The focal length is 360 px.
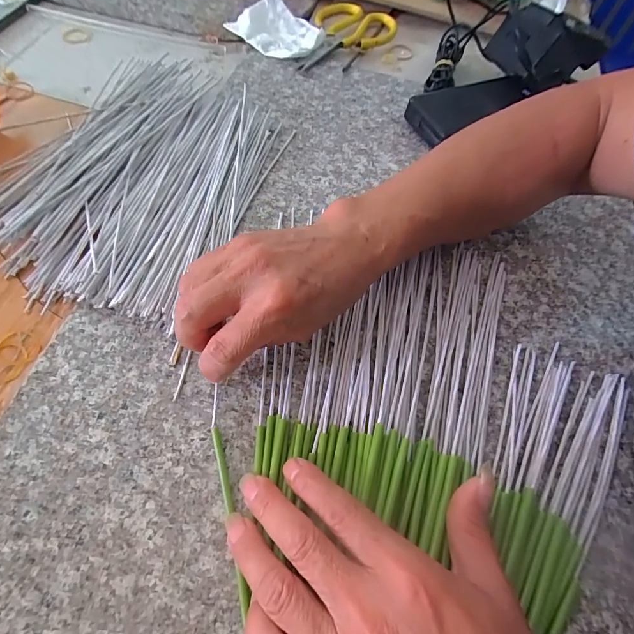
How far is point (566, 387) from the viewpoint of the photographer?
28.1cm

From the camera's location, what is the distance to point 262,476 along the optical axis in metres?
0.215

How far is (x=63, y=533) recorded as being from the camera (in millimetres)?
197

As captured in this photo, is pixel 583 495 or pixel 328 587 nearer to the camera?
pixel 328 587

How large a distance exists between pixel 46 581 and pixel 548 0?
78.6cm

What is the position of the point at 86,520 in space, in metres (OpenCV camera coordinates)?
(-0.135, 0.119, 0.201)

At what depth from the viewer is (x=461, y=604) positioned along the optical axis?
0.496ft

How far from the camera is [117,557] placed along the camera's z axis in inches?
7.69

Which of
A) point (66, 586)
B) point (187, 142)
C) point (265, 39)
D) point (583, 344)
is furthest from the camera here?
point (265, 39)

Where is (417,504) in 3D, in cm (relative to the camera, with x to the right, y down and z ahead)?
(5.8, 11.0, 21.2)

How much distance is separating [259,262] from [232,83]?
0.331 m

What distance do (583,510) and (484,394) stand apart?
9.0cm

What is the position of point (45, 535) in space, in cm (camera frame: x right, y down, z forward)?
(-15.6, 12.5, 19.5)

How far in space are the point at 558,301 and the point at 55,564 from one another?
404mm

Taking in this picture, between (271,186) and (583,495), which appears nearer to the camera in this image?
(583,495)

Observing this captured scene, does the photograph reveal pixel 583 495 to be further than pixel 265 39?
No

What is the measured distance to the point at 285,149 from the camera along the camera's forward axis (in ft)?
1.227

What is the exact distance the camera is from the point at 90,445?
220mm

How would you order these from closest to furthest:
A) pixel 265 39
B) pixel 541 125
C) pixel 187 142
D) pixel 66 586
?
pixel 66 586 < pixel 541 125 < pixel 187 142 < pixel 265 39

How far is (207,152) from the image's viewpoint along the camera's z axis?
340mm

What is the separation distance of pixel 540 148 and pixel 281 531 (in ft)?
0.991

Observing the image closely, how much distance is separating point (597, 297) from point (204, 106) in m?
0.412

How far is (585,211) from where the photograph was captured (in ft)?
1.255
